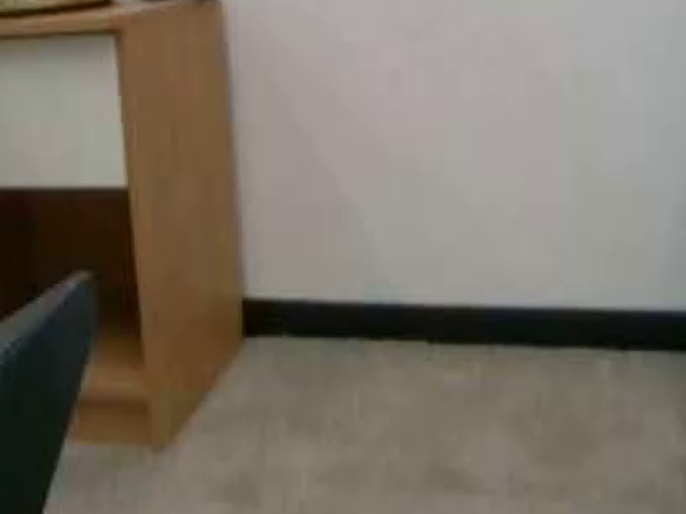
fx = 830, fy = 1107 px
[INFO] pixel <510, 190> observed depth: 1.2 meters
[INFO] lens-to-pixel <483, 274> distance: 1.3 meters
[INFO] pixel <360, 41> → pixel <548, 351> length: 0.5 meters
